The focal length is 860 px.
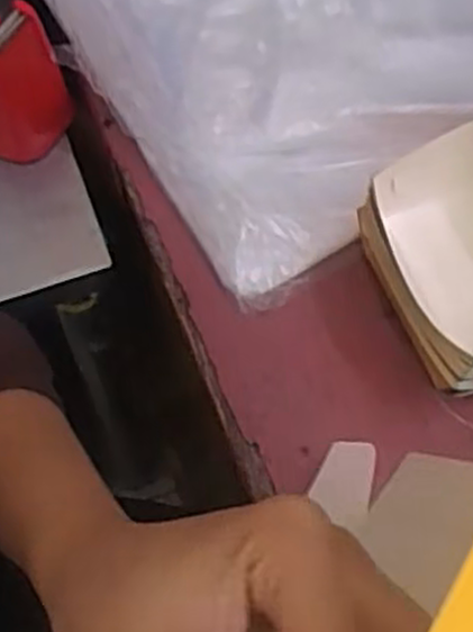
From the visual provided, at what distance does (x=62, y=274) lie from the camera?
544mm

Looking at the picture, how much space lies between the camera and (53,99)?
21.83 inches

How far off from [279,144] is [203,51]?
0.288ft

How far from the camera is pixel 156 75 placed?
548mm

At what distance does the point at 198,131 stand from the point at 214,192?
0.164ft

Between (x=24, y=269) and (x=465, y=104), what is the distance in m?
0.289

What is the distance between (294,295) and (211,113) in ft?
0.408

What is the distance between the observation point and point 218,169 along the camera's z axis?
53.3cm

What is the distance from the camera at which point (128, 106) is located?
528 mm

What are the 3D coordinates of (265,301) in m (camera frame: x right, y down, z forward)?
(0.017, -0.009, 0.508)

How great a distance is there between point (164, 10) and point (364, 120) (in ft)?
0.532

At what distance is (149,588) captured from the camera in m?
0.209

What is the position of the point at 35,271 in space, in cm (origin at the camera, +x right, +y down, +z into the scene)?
(-12.9, -2.9, 54.5)

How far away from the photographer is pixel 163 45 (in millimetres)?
568

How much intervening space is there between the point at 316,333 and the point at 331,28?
0.199 metres

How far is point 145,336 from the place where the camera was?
2.571 feet

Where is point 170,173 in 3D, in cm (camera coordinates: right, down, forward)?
(-4.1, -8.8, 52.8)

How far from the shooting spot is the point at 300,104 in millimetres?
533
